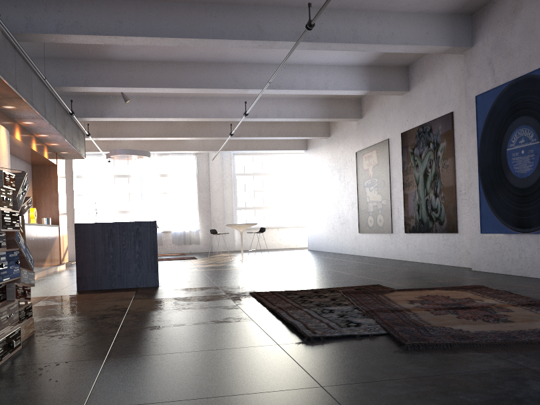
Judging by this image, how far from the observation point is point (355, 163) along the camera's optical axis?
1543cm

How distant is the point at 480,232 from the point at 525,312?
4469 mm

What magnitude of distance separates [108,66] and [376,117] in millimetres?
6176

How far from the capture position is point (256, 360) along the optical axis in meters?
3.46

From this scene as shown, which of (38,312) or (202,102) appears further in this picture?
(202,102)

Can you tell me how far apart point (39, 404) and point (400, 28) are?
7.74m

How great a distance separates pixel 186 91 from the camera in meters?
11.4

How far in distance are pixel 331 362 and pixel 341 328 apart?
38.6 inches

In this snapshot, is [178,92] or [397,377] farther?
[178,92]

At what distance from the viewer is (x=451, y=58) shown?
10.2 metres

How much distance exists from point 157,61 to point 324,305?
280 inches

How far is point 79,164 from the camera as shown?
21.9 meters

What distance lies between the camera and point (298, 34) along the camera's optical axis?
8623mm

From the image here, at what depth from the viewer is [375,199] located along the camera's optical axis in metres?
14.0

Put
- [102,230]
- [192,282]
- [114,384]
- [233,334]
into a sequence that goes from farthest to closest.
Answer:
[192,282], [102,230], [233,334], [114,384]

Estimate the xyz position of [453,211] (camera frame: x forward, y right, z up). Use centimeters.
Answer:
(1022, 322, -16)

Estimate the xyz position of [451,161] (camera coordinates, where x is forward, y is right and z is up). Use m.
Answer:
(10.28, 3.18, 0.71)

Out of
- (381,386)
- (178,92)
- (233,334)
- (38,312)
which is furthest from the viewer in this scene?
(178,92)

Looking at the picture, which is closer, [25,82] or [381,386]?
[381,386]

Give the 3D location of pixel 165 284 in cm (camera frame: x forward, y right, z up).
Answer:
(893, -157, -124)

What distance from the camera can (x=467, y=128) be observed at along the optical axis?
30.5 feet

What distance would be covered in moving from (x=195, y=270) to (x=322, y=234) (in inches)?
306

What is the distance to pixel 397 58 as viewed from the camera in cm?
1141
